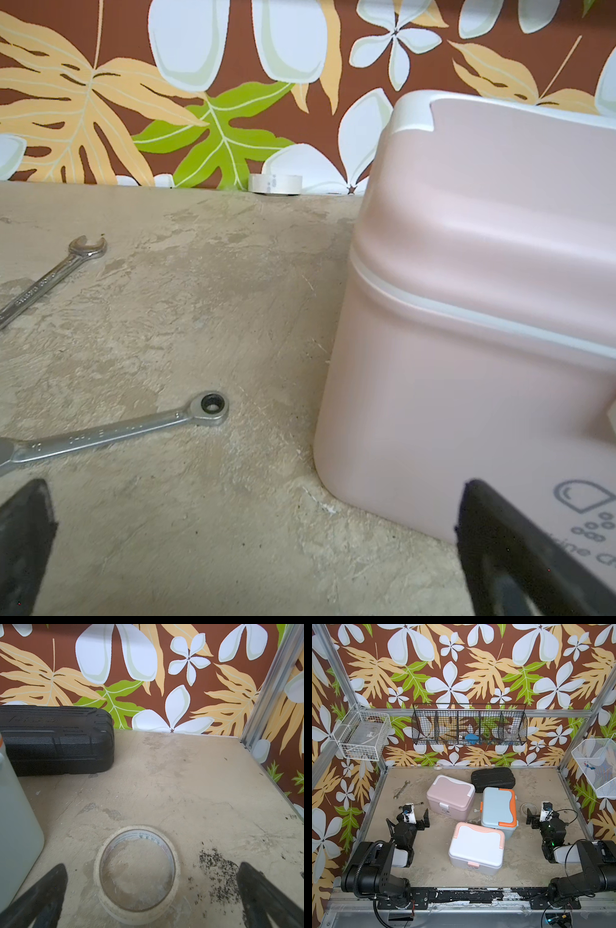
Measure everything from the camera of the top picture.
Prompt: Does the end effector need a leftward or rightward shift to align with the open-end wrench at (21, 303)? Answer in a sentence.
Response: To line up with the open-end wrench at (21, 303), the gripper must shift left.

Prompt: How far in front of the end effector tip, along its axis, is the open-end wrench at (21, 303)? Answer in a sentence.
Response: Along the tool axis, the open-end wrench at (21, 303) sits beyond the tool tip by 196 millimetres.

